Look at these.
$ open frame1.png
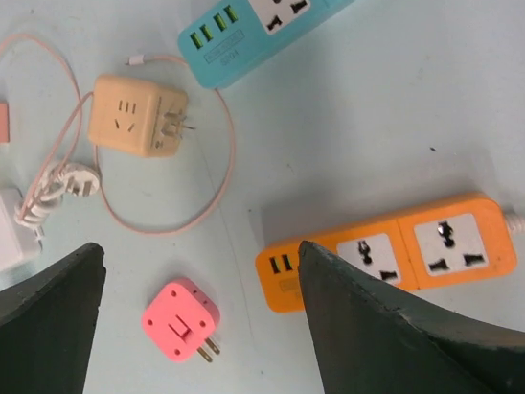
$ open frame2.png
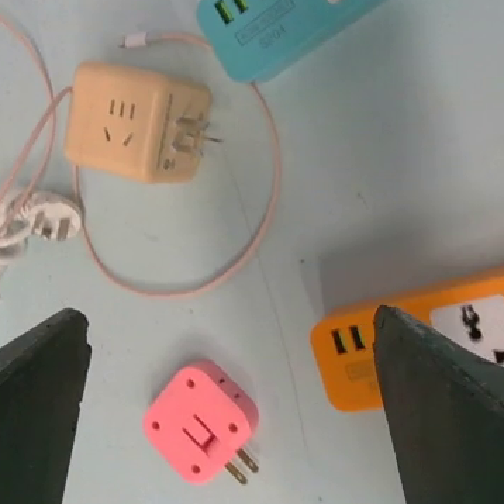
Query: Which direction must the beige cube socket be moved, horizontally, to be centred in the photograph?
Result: Right
